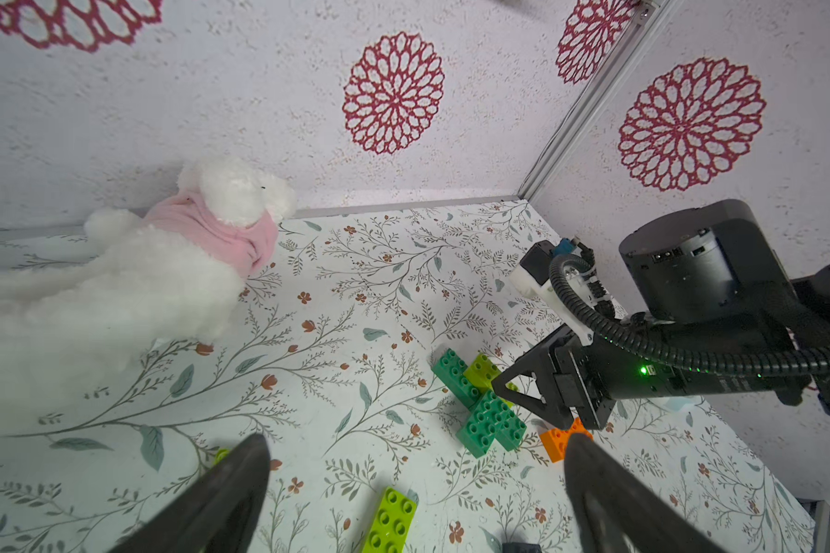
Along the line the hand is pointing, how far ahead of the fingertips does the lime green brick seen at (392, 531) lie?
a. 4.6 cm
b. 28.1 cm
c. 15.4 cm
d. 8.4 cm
d. 8.4 cm
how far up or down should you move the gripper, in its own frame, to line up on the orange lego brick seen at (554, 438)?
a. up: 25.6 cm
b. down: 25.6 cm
b. down: 25.6 cm
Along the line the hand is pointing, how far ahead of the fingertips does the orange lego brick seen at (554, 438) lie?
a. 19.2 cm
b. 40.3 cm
a. 19.2 cm
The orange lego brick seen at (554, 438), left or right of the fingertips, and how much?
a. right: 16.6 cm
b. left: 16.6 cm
a. right: 16.6 cm
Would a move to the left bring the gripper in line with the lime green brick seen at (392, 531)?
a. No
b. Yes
b. Yes
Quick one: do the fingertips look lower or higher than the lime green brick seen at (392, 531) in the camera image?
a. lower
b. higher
b. higher
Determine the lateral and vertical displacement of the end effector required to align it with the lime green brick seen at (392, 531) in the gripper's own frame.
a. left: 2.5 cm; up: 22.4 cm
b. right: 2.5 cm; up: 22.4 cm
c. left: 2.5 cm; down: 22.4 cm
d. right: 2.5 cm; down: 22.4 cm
c. left: 2.5 cm; down: 22.4 cm
